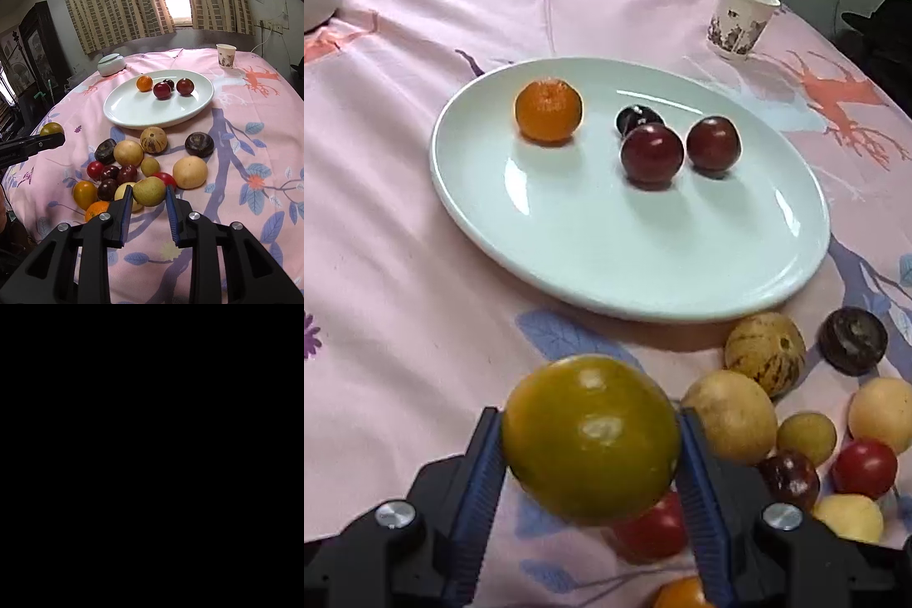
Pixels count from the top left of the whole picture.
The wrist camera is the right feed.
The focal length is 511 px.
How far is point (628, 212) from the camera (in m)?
0.311
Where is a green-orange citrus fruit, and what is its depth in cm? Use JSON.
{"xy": [591, 440], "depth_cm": 10.1}
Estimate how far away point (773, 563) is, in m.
0.067
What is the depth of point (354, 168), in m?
0.303
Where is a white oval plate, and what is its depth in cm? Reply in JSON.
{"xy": [588, 244], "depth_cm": 28.7}
